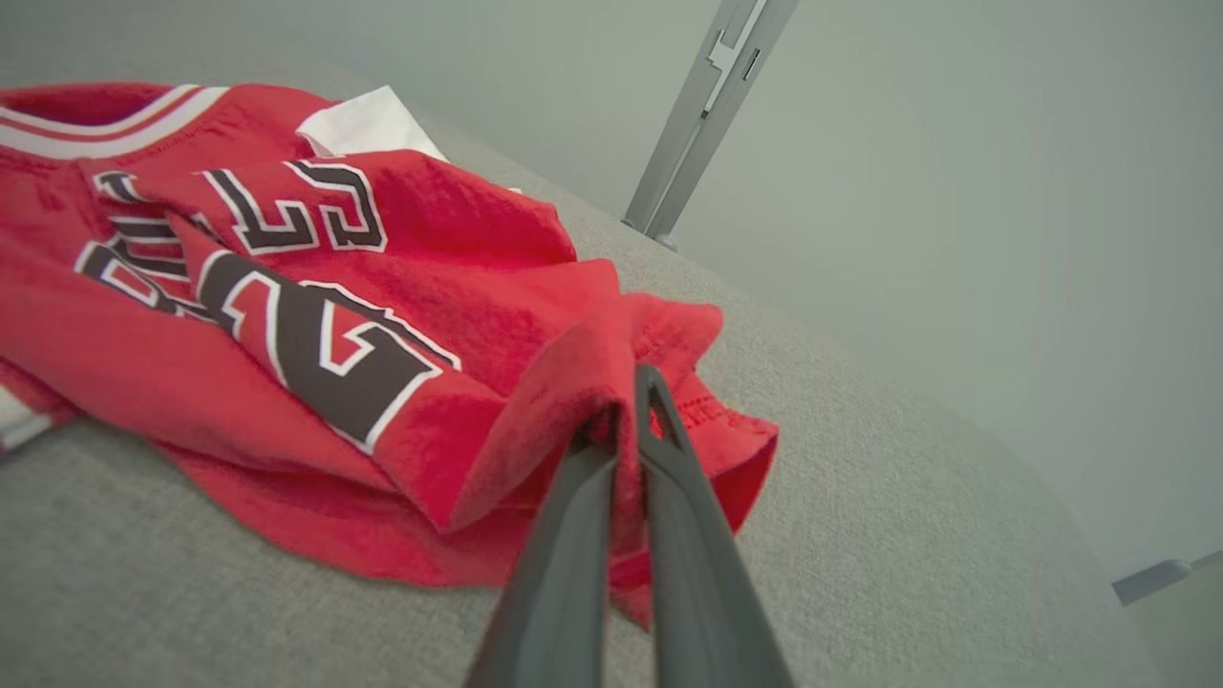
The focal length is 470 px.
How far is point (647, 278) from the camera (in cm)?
30.7
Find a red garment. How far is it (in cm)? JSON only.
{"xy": [337, 318], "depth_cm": 14.6}
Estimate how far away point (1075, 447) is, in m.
0.60
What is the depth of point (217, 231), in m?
0.16
